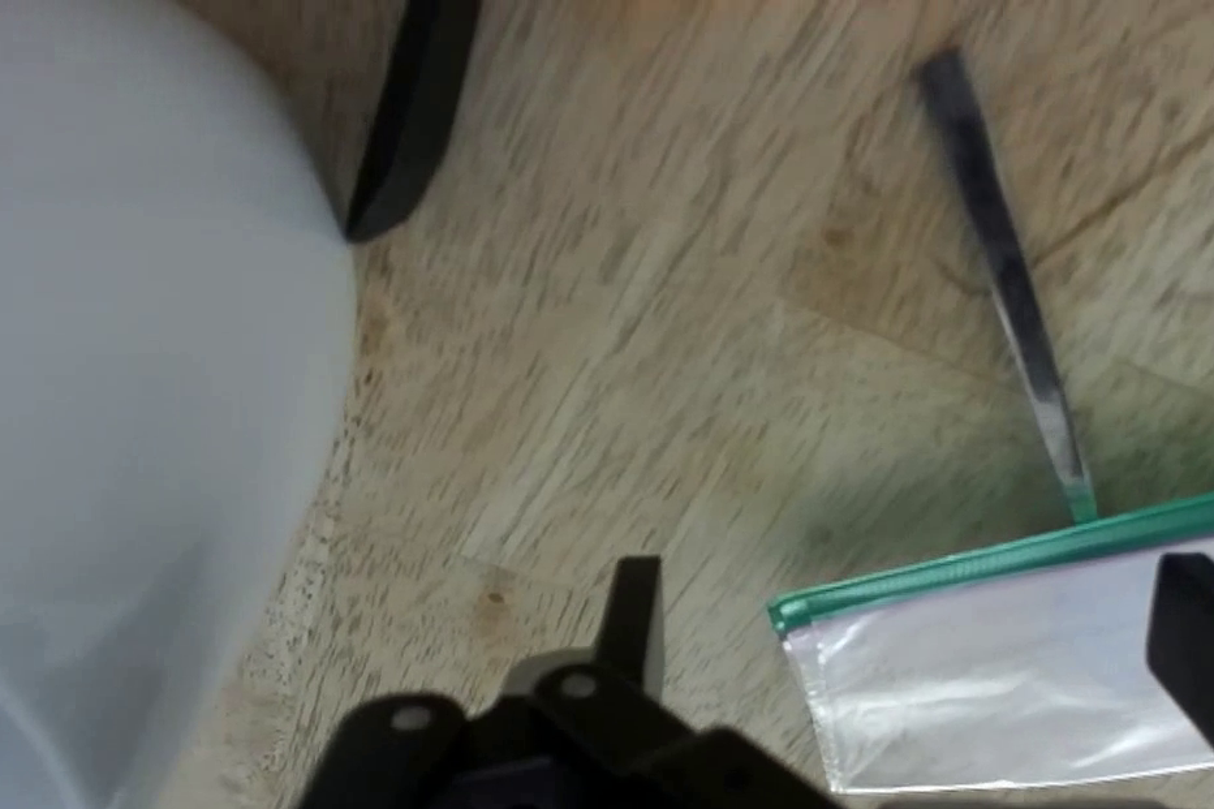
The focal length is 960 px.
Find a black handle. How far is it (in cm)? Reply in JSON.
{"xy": [416, 124], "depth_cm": 14.3}
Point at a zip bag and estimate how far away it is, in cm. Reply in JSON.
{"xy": [1008, 665], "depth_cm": 21.7}
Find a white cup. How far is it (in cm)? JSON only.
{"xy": [137, 262], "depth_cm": 9.6}
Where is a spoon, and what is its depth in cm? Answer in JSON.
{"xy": [1012, 279], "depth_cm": 16.4}
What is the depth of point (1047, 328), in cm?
17.2
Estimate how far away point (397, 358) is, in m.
0.18
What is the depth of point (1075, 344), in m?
0.17
